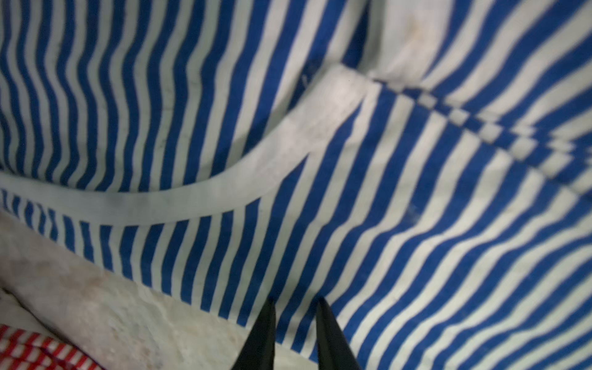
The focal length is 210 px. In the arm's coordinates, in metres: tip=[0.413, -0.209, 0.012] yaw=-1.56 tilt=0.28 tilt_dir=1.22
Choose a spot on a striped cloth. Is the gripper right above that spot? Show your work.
Striped cloth: at (243, 171)
Going straight down, the gripper lands at: (292, 304)
Offset right in the image ≈ -0.019 m
Offset up in the image ≈ 0.058 m
Image right, in the arm's axes = (cos(yaw), sin(yaw)) = (cos(-1.56), sin(-1.56)) = (0.011, -1.000)
Image up, in the arm's axes = (-sin(yaw), cos(yaw)) = (1.000, 0.011)
Move = offset right × image right + offset up × image up = -0.019 × (0.011, -1.000) + 0.058 × (1.000, 0.011) = (0.058, 0.020) m
Goal = tip + move = (0.413, -0.209) + (0.058, 0.020) = (0.471, -0.189) m
Distance to move = √(0.058² + 0.020²) = 0.061 m
Lined up (within 0.02 m)? 0.061 ≥ 0.02, so no
